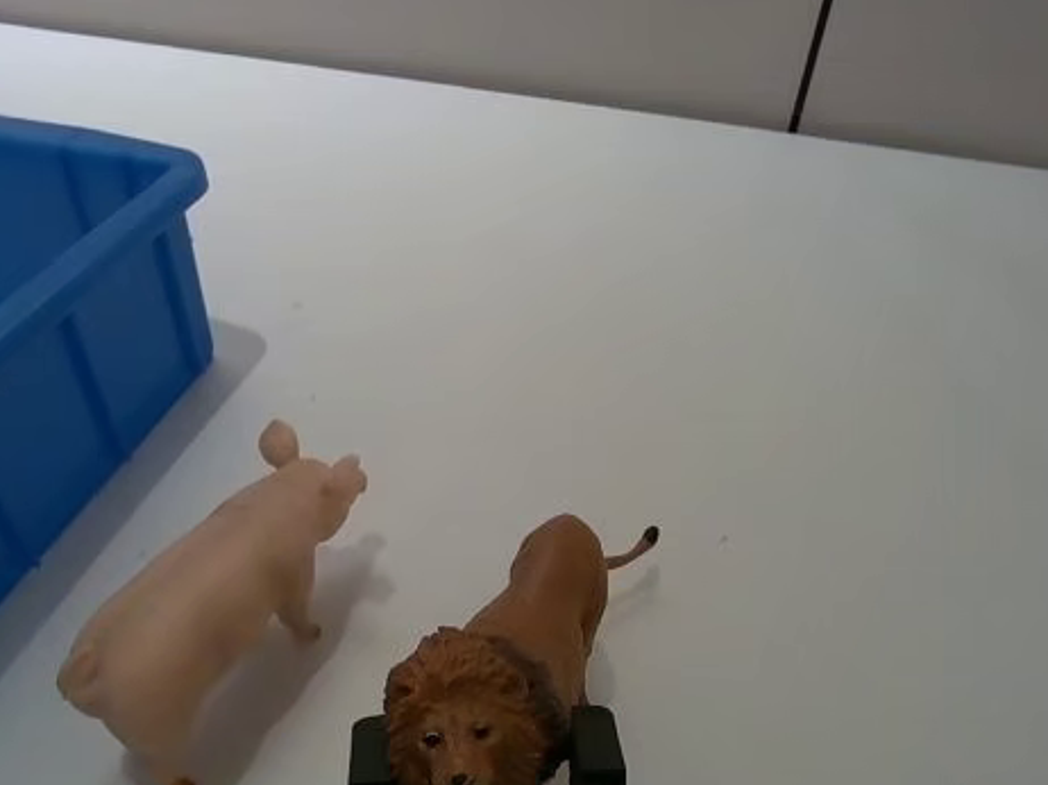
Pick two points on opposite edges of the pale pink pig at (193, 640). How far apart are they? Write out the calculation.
Real size ≈ 8.3 cm
Endpoints: (117, 738), (334, 461)
Size in pixels = √((334 − 117)² + (738 − 461)²) = 352 px
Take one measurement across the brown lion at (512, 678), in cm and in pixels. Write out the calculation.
Real size ≈ 3.1 cm
Endpoints: (421, 641), (577, 705)
Size in pixels = √((577 − 421)² + (705 − 641)²) = 169 px
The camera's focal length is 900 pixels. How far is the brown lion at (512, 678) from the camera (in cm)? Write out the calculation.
Depth = focal length × real size / size in pixels = 900 × 3.1 / 169 = 16.5 cm
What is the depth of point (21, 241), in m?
0.319
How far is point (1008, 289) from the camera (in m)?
0.352
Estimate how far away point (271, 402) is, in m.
0.309
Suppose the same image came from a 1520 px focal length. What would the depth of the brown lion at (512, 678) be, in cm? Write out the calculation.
Depth = focal length × real size / size in pixels = 1520 × 3.1 / 169 = 27.9 cm
